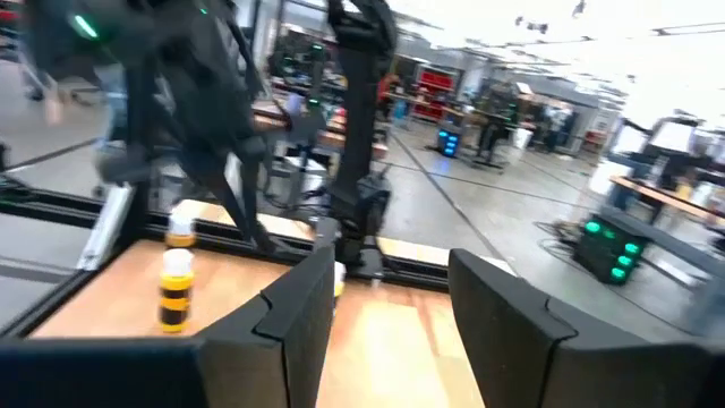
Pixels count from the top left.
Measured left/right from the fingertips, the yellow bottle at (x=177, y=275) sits 22.0 cm left.
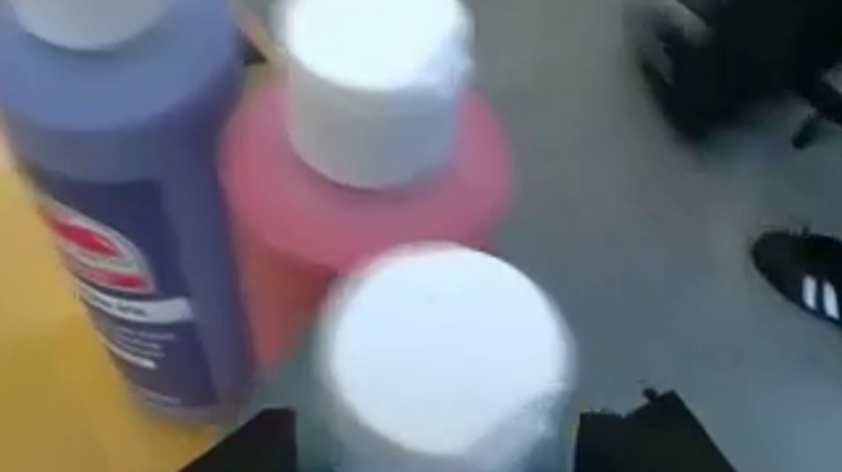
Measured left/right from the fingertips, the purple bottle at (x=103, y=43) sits 5.6 cm left.
